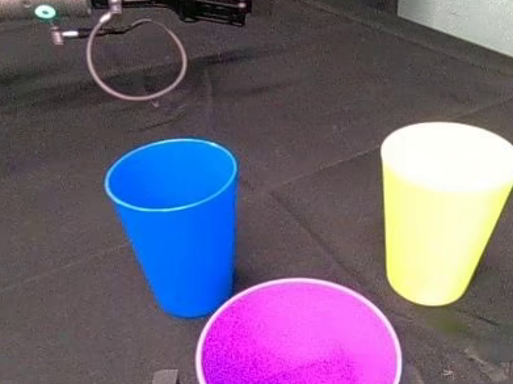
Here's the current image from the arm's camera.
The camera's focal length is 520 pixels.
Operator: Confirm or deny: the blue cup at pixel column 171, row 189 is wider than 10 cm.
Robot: Nope.
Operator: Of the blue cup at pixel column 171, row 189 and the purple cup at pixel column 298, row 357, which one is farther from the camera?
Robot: The blue cup is the farther one.
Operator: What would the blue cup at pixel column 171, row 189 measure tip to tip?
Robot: Looks like 9.3 cm.
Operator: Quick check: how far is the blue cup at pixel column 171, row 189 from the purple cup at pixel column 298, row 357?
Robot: roughly 13.3 cm
